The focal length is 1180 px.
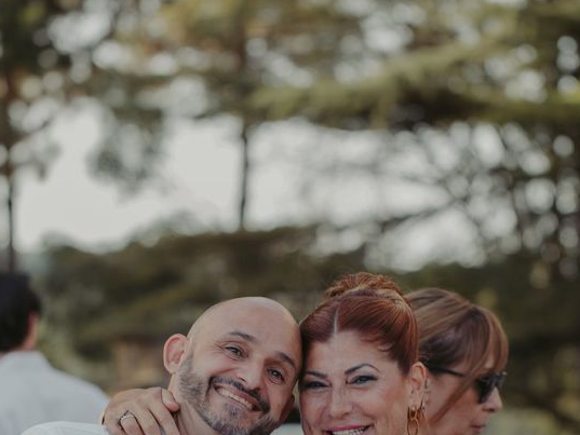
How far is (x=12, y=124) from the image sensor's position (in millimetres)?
17935

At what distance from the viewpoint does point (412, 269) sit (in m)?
12.9

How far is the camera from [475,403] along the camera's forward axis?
3534mm

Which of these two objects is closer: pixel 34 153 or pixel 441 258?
pixel 441 258

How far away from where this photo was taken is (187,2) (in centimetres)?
1582

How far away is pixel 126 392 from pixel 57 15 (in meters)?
16.0

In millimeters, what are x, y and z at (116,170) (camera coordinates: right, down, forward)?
(-3140, -858, 21304)

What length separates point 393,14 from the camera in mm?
15757

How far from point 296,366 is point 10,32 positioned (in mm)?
15510

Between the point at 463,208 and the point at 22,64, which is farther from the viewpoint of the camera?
the point at 22,64

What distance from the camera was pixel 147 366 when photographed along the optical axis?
1809 cm

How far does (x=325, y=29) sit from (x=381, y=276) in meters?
14.9

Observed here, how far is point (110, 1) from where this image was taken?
62.7 feet

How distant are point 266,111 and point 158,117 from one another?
6.31 meters

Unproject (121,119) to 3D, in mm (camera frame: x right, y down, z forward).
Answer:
(-2733, -1594, 19132)

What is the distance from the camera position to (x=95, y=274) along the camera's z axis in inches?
744

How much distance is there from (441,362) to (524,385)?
431 inches

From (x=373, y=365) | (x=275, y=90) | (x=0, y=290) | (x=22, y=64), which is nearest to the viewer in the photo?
(x=373, y=365)

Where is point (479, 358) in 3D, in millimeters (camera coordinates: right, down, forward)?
(563, 422, 3527)

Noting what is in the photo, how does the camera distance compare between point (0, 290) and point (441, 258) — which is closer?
point (0, 290)

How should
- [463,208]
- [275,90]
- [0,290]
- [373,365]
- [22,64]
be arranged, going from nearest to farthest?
[373,365] < [0,290] < [275,90] < [463,208] < [22,64]

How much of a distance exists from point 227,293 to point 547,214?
4.91 m

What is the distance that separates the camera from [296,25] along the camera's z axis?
17.8 metres
